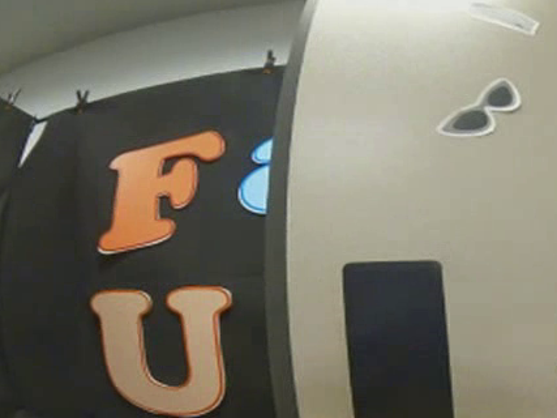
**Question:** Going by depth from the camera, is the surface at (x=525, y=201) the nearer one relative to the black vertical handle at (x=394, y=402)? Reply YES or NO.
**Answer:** NO

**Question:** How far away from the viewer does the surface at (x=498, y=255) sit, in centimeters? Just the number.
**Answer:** 16

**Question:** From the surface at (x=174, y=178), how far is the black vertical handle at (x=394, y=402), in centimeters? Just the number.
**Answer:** 80

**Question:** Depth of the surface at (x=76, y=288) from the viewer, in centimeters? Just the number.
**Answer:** 81

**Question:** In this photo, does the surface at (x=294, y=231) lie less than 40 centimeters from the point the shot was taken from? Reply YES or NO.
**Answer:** YES

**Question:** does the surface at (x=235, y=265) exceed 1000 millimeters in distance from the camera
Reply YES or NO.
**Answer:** NO

